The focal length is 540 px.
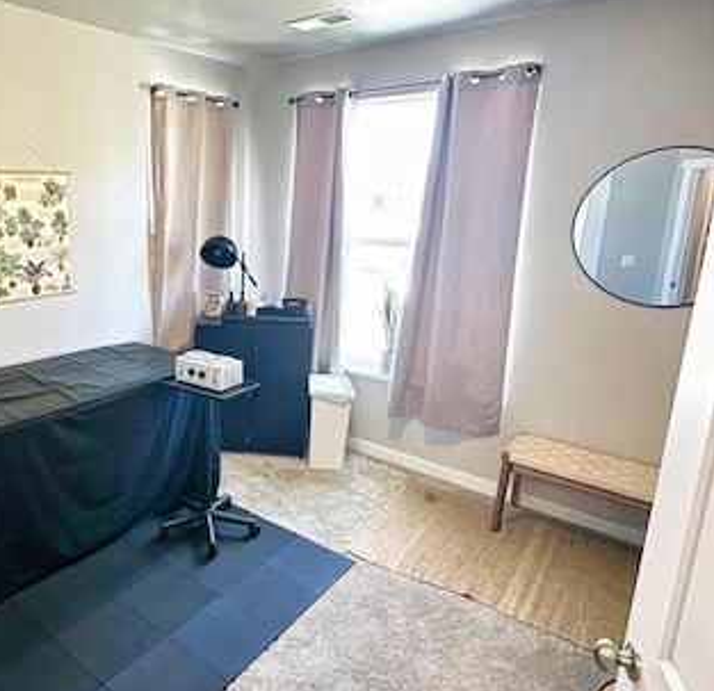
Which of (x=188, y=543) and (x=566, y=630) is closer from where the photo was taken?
(x=566, y=630)

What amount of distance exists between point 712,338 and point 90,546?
8.49 feet

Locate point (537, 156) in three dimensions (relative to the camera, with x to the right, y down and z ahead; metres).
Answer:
(0.92, -0.96, 2.59)

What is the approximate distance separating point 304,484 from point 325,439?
0.30 m

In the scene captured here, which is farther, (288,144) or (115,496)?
(288,144)

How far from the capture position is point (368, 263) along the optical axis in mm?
3410

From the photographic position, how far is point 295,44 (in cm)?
304

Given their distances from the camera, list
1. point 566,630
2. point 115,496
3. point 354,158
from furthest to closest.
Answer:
point 354,158, point 115,496, point 566,630

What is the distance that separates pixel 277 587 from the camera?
7.65 ft

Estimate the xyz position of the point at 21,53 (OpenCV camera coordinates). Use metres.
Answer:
(-1.52, -1.36, 2.51)

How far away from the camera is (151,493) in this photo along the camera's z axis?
108 inches

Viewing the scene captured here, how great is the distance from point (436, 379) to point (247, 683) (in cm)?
172

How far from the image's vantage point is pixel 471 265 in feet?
9.29

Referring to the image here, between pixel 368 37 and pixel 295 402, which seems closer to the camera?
pixel 368 37

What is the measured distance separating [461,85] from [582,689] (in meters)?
2.69

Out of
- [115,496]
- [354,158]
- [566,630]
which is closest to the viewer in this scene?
[566,630]

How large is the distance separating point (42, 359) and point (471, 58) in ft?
8.83

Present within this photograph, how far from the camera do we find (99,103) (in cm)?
282

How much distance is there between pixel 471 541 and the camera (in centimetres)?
267

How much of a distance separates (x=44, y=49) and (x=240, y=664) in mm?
2811

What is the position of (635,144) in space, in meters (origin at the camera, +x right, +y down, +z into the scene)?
(1.28, -0.92, 2.32)

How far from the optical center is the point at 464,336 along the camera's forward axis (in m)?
2.94

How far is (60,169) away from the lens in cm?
274
